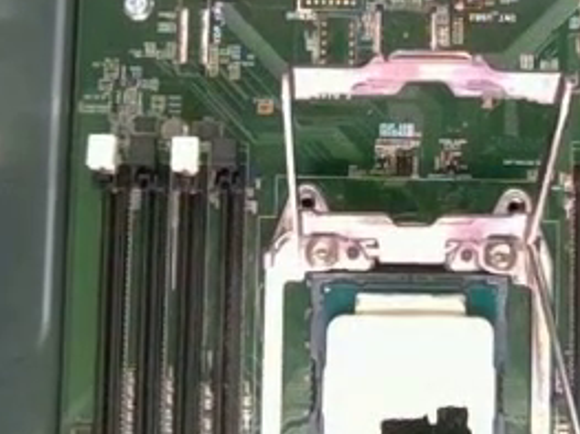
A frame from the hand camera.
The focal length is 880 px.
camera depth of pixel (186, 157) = 21.9 cm
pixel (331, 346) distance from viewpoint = 22.8 cm
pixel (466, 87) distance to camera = 22.9 cm
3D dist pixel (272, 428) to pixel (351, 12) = 11.2 cm
